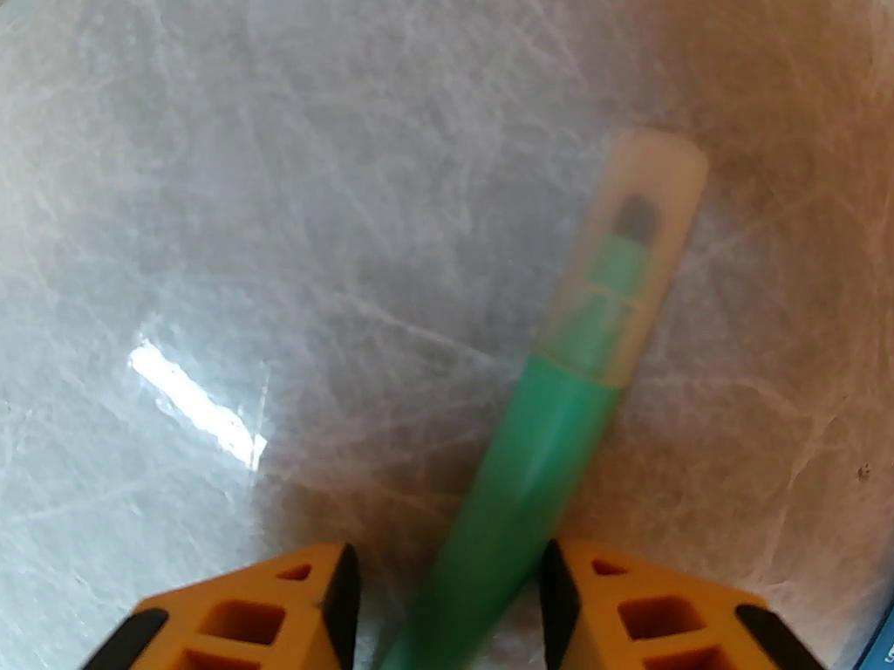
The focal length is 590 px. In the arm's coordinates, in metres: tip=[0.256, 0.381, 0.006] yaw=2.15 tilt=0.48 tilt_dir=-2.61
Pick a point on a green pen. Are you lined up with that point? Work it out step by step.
Green pen: pixel (579, 367)
Where the gripper would land: (447, 546)
Offset right in the image ≈ 0.019 m
Offset up in the image ≈ 0.032 m
Image right, in the arm's axes = (cos(yaw), sin(yaw)) = (cos(2.15), sin(2.15)) = (-0.547, 0.837)
Image up, in the arm's axes = (-sin(yaw), cos(yaw)) = (-0.837, -0.547)
Move = offset right · image right + offset up · image up = 0.019 · (-0.547, 0.837) + 0.032 · (-0.837, -0.547) = (-0.037, -0.002) m
Target = tip + move = (0.256, 0.381) + (-0.037, -0.002) = (0.219, 0.379) m
Distance to move = √((-0.037)² + (-0.002)²) = 0.037 m
Lined up (within 0.02 m)? 0.037 ≥ 0.02, so no
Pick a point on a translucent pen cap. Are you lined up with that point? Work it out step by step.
Translucent pen cap: pixel (625, 256)
Where the gripper would land: (447, 546)
Offset right in the image ≈ 0.028 m
Offset up in the image ≈ 0.049 m
Image right, in the arm's axes = (cos(yaw), sin(yaw)) = (cos(2.15), sin(2.15)) = (-0.547, 0.837)
Image up, in the arm's axes = (-sin(yaw), cos(yaw)) = (-0.837, -0.547)
Move = offset right · image right + offset up · image up = 0.028 · (-0.547, 0.837) + 0.049 · (-0.837, -0.547) = (-0.056, -0.003) m
Target = tip + move = (0.256, 0.381) + (-0.056, -0.003) = (0.200, 0.378) m
Distance to move = √((-0.056)² + (-0.003)²) = 0.056 m
Lined up (within 0.02 m)? 0.056 ≥ 0.02, so no
